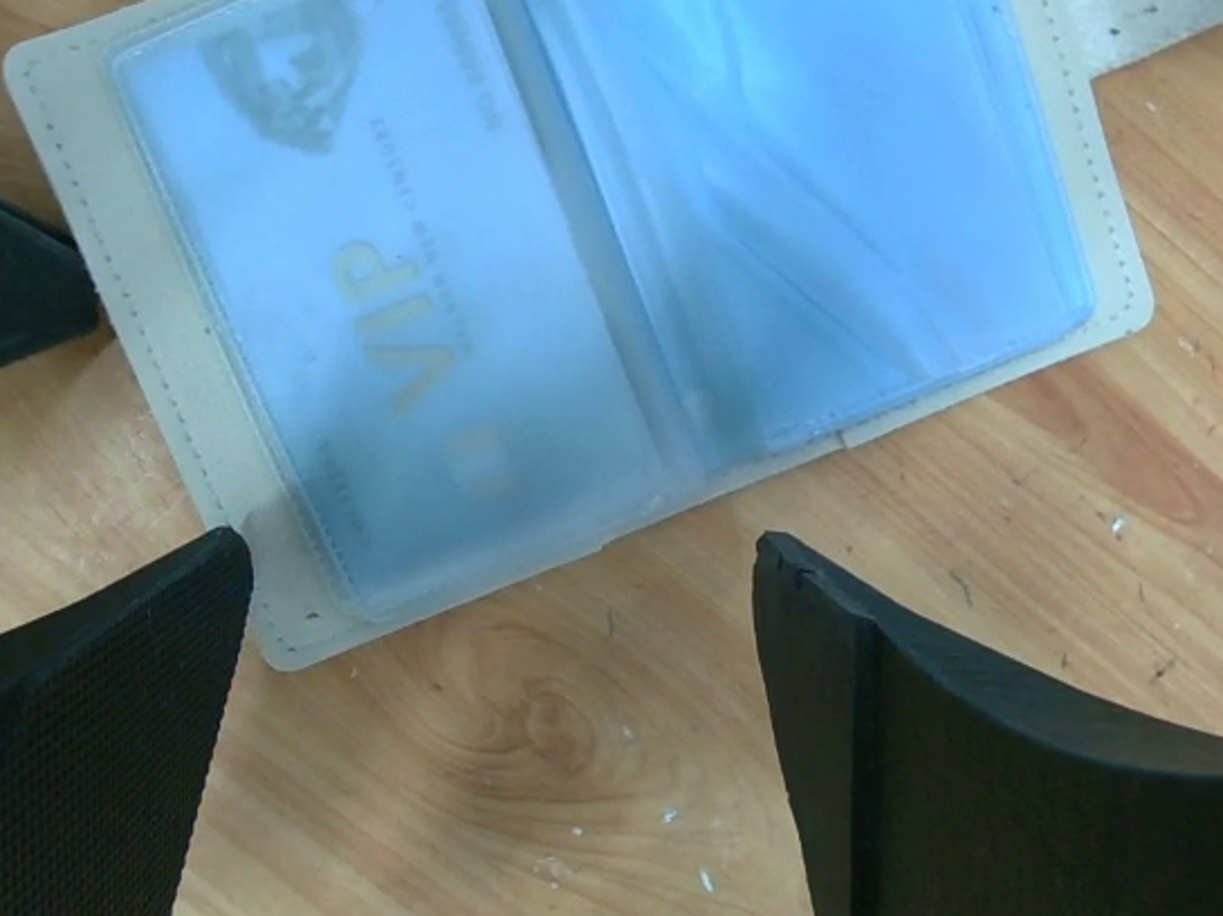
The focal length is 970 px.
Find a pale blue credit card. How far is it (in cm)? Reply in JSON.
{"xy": [333, 124], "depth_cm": 14.5}
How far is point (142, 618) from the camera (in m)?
0.109
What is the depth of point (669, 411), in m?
0.154
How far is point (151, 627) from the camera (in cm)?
11.1
